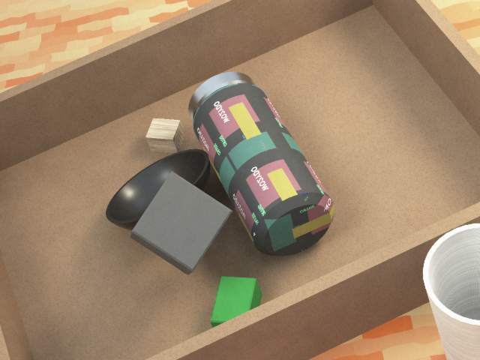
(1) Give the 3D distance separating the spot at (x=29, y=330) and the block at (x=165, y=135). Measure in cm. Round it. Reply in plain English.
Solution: Looks like 19 centimetres.
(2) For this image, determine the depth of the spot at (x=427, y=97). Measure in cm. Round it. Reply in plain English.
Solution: I'd say 81 centimetres.
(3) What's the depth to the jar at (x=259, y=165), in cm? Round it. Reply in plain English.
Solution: The depth is 71 centimetres.
